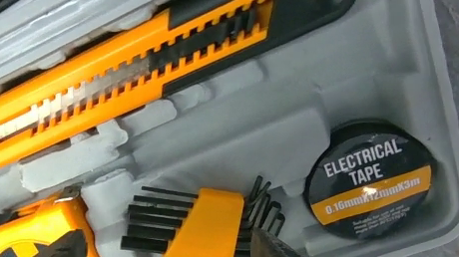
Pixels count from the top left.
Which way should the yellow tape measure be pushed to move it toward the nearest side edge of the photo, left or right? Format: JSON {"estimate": "left"}
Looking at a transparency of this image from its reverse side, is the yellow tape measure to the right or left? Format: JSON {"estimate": "right"}
